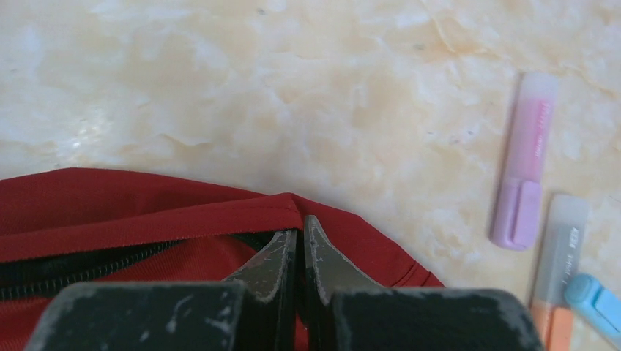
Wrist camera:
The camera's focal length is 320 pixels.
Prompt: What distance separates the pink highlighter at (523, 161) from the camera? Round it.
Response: 20 cm

